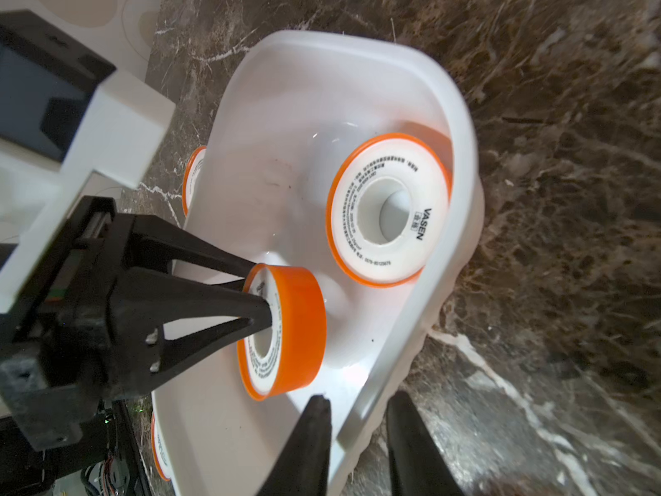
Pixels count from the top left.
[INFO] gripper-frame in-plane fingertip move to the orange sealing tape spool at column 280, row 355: Left by 4.0 cm, down by 2.1 cm.
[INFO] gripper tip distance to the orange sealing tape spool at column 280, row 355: 6.1 cm.
